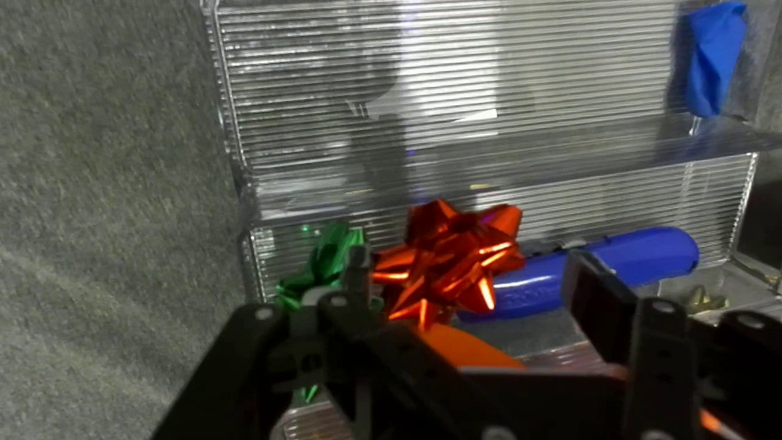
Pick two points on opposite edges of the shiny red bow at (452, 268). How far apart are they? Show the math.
Actual size ≈ 4.1 cm
Edge pixels: (433, 201), (465, 310)
Size in pixels = √((465 − 433)² + (310 − 201)²) = 114 px
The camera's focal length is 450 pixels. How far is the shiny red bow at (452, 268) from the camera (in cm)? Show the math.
Depth = focal length × actual size ÷ size in pixels = 450 × 4.1 ÷ 114 = 16.2 cm
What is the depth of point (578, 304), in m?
0.153
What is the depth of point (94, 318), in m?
0.211
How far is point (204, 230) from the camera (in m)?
0.209
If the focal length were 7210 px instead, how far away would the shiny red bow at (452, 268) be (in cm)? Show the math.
Depth = focal length × actual size ÷ size in pixels = 7210 × 4.1 ÷ 114 = 259.3 cm
